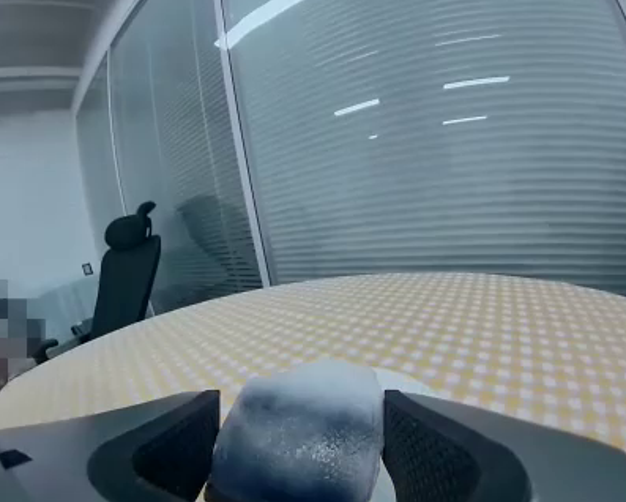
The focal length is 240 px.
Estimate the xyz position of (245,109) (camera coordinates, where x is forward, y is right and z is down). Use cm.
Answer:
(67.5, -20.3, -44.2)

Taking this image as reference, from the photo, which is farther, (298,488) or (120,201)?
(120,201)

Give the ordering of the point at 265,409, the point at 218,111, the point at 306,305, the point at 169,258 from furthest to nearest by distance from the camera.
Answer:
the point at 169,258
the point at 218,111
the point at 306,305
the point at 265,409

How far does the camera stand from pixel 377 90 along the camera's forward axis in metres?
0.494

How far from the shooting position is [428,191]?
0.496 m

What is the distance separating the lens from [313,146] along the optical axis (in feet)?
1.979

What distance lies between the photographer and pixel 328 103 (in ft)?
1.822

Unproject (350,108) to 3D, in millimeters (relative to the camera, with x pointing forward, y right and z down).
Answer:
(533, 92, -343)

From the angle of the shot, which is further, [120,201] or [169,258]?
[120,201]

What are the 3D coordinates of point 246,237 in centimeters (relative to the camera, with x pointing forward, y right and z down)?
(78.9, -22.3, -4.7)

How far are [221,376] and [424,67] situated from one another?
0.663m

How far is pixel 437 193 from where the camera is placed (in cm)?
48.7

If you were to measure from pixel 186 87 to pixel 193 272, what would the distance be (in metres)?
0.773

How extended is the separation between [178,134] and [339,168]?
70.6 centimetres

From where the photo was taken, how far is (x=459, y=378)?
0.162 m

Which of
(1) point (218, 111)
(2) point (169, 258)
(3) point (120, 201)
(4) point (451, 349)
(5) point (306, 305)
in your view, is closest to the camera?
(4) point (451, 349)

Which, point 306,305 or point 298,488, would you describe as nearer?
point 298,488

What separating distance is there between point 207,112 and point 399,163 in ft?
2.217

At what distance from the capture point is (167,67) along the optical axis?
2.607ft

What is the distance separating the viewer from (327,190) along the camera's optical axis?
2.012 feet

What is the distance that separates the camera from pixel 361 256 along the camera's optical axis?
0.605 meters

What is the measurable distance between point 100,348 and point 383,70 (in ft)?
2.622

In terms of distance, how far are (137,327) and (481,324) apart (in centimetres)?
55.6
